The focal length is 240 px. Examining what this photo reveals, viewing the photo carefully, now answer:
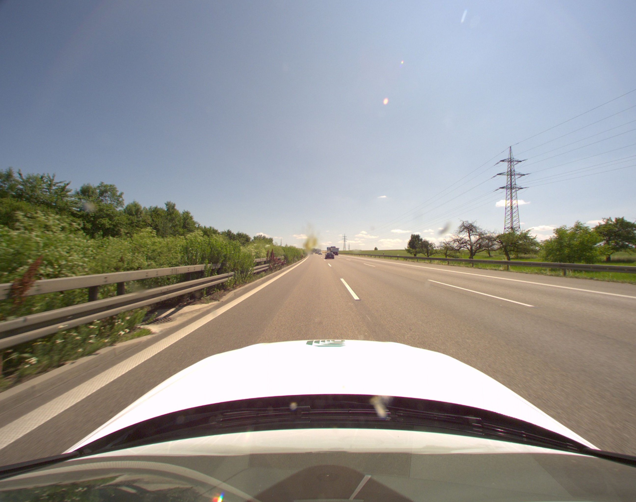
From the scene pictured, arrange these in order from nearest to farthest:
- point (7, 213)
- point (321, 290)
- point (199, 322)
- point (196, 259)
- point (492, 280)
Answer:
point (199, 322)
point (196, 259)
point (321, 290)
point (492, 280)
point (7, 213)

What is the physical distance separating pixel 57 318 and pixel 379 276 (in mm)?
12896

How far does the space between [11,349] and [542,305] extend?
1009 cm

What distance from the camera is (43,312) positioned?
386cm

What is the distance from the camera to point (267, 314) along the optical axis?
590cm

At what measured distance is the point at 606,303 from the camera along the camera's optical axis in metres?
6.33

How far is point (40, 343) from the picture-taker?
3.22 meters

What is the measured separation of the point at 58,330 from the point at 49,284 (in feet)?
2.10

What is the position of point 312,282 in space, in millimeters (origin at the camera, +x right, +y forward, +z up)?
(-489, 11938, -1627)

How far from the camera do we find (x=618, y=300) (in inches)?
265

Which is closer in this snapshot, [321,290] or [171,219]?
[321,290]

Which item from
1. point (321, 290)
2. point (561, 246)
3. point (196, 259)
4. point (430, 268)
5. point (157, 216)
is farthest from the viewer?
point (157, 216)

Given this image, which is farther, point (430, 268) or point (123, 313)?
point (430, 268)

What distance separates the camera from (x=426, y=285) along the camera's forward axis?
1016 centimetres

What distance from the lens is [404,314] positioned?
5.43 m

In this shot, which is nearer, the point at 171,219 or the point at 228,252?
the point at 228,252

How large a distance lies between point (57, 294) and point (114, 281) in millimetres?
818

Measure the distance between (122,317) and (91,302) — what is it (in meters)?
0.54

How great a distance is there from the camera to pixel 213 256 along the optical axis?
8.75 meters

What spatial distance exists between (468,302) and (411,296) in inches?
63.1

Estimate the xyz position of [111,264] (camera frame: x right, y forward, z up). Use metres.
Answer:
(-4.50, 5.07, -0.31)

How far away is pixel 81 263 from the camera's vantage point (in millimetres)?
4849

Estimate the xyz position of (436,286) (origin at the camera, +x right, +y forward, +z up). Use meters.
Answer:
(4.65, 9.72, -1.49)
